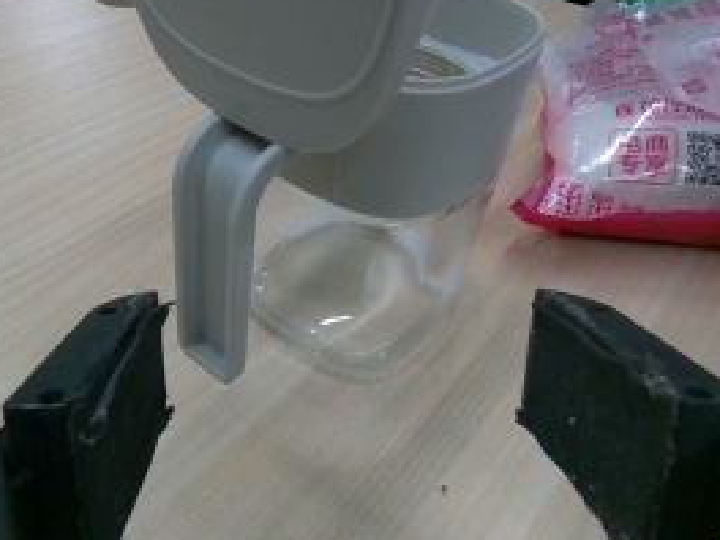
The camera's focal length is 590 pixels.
I'd like the distance from the camera to the spot at (105, 394).
1: 2.3 centimeters 2: 1.3 centimeters 3: 7.1 centimeters 4: 4.0 centimeters
-> 3
Which one is closer up, the spot at (666, 260) or the spot at (666, 454)?
1: the spot at (666, 454) 2: the spot at (666, 260)
-> 1
Camera distance of the packet at (710, 115)?
1: 45.1 centimeters 2: 25.6 centimeters
-> 2
